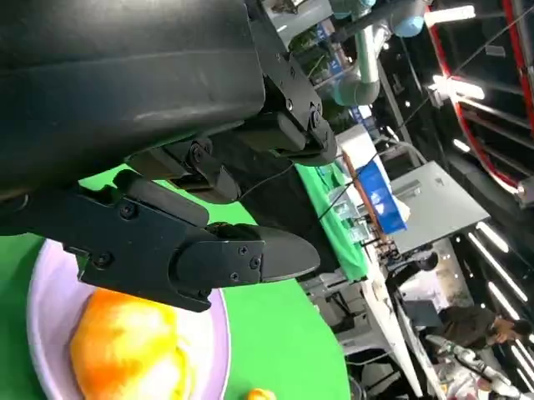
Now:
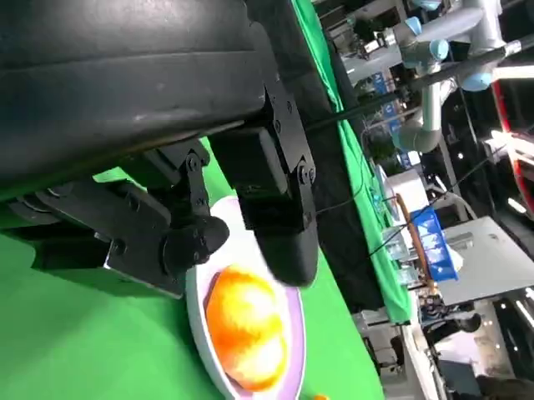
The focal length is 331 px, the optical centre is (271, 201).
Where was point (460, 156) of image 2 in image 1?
[408, 104]
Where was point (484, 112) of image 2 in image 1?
[425, 58]
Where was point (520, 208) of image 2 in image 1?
[465, 148]
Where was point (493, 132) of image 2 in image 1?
[434, 76]
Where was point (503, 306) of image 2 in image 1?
[458, 239]
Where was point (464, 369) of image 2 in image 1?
[426, 306]
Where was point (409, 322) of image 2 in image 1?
[366, 278]
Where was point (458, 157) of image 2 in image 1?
[406, 106]
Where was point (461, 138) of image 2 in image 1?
[406, 86]
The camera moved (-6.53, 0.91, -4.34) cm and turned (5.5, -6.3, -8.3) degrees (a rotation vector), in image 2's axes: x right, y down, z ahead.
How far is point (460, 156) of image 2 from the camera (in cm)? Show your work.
In image 1: (408, 104)
Lens distortion: small
With the camera's turn undone = (408, 104) rotated by (-5.5, 6.3, 8.3) degrees = (460, 157)
Parallax in y = 157 - 156 = 1 px, too small to triangulate
Depth: about 535.0 cm
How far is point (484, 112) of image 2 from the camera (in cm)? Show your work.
In image 1: (425, 58)
Lens distortion: small
With the camera's turn undone = (425, 58) rotated by (-5.5, 6.3, 8.3) degrees = (483, 113)
Parallax in x = 483 - 484 = -1 px, too small to triangulate
Depth: about 513.9 cm
